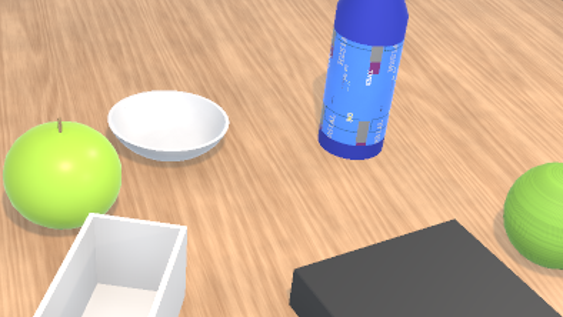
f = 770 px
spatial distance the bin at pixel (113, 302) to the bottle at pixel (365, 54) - 11 inches
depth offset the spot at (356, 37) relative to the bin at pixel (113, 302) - 4 inches
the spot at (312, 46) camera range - 34 inches
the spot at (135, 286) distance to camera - 20 inches
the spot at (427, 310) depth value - 19 inches
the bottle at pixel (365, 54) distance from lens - 25 inches
